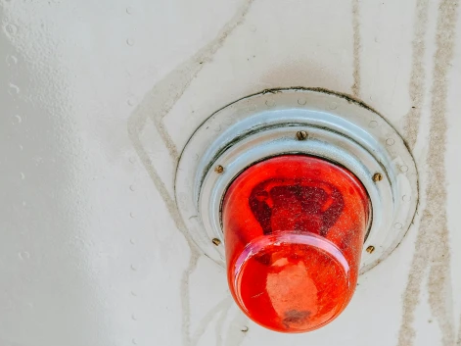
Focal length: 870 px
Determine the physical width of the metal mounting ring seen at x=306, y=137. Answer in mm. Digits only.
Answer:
174
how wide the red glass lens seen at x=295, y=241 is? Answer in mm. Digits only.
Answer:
118
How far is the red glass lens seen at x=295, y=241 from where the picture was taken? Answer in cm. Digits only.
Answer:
56.4
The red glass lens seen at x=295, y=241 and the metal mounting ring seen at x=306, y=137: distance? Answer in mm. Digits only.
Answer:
106
